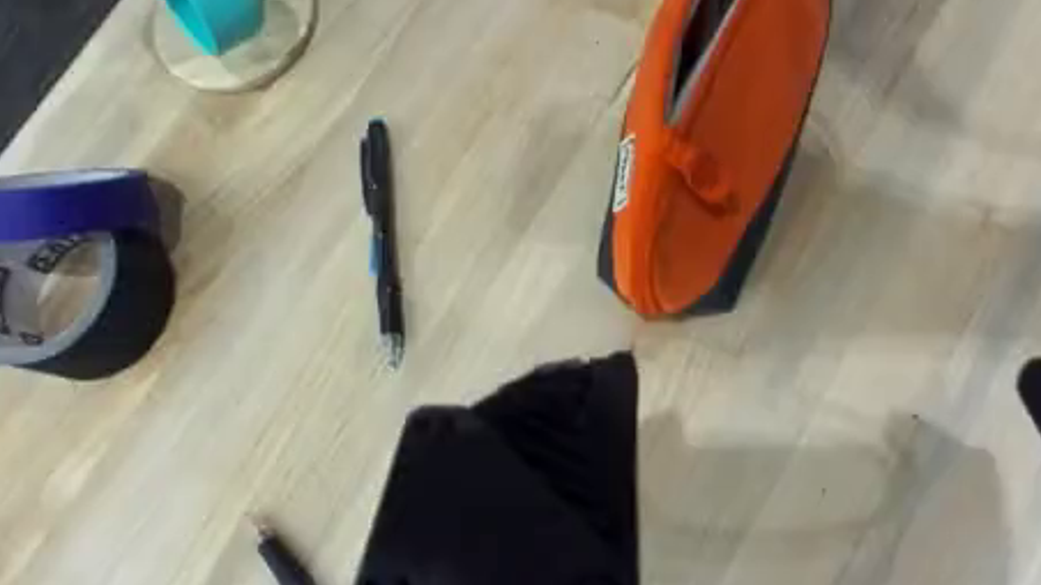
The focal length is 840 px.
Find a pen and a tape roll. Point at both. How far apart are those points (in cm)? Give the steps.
Pen: at (376, 173), depth ≈ 47.2 cm
Tape roll: at (84, 346), depth ≈ 43.1 cm
Offset in the image plane ≈ 16.8 cm
Depth offset = 47.2 - 43.1 = 4.1 cm
Distance = √(offset in the image plane² + depth offset²) = √(16.8² + 4.1²) = 17.3 cm
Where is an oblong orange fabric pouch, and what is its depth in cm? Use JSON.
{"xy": [740, 28], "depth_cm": 36.9}
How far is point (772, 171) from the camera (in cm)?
41.3
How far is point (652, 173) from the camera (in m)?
0.364
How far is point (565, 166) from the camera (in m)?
0.470
